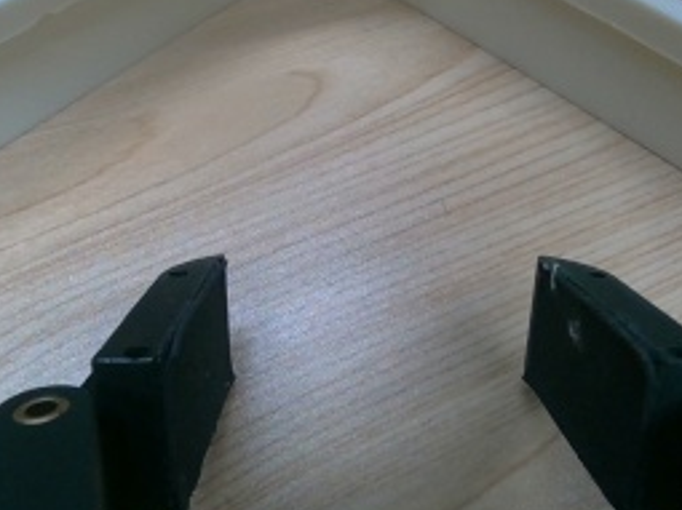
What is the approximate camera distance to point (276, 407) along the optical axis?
0.339ft

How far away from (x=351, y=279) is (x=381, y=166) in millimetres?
30

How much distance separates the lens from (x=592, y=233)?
0.13 meters

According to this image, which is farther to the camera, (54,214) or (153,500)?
(54,214)

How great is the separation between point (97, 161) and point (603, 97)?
119 millimetres

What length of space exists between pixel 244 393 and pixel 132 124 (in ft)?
0.23

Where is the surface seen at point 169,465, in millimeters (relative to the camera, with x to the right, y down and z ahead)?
(-20, 24, 66)

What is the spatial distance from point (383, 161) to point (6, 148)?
0.279 ft

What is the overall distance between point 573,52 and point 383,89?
0.04m

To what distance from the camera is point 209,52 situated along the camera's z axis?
147 mm

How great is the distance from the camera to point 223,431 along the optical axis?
0.329ft

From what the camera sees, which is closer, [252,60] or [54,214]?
[54,214]

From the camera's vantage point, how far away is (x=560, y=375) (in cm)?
8.5

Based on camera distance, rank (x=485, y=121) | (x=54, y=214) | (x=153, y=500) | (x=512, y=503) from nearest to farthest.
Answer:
(x=153, y=500) → (x=512, y=503) → (x=54, y=214) → (x=485, y=121)

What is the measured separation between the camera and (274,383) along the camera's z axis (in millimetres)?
106

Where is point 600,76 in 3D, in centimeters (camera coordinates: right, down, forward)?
(6.1, -4.2, 13.9)

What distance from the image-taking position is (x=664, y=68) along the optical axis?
0.415 feet

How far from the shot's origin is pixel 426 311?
115 millimetres

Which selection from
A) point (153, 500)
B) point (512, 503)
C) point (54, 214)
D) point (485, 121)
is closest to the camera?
point (153, 500)

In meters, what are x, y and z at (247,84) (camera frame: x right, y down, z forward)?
(-0.023, -0.042, 0.143)

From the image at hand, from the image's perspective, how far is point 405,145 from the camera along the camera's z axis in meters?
0.14

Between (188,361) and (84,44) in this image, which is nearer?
(188,361)
